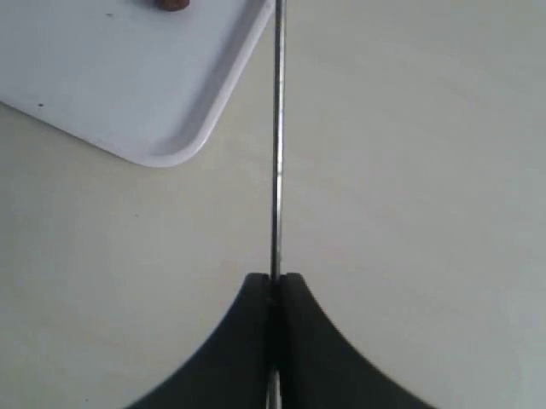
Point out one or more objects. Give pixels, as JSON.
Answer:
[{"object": "metal skewer", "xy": [277, 153]}]

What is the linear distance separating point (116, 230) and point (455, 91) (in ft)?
0.685

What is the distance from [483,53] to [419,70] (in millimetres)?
39

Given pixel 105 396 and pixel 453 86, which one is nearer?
pixel 105 396

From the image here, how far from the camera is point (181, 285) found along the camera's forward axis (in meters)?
0.231

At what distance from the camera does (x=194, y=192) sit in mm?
238

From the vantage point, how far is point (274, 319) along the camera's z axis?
10.7 cm

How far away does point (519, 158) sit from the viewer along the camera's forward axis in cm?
24.1

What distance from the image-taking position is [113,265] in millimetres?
233

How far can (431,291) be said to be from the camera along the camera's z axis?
0.231 meters

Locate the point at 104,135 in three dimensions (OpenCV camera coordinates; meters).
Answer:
(-0.096, -0.030, 0.242)

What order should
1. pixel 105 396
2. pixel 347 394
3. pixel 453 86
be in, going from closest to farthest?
pixel 347 394
pixel 105 396
pixel 453 86

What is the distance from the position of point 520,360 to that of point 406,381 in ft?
0.204

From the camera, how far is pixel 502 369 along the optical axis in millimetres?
225

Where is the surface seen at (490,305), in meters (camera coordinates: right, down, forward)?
(0.118, 0.064, 0.230)

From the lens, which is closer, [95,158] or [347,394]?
[347,394]

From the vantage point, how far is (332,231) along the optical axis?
0.235m

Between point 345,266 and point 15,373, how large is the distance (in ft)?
0.608
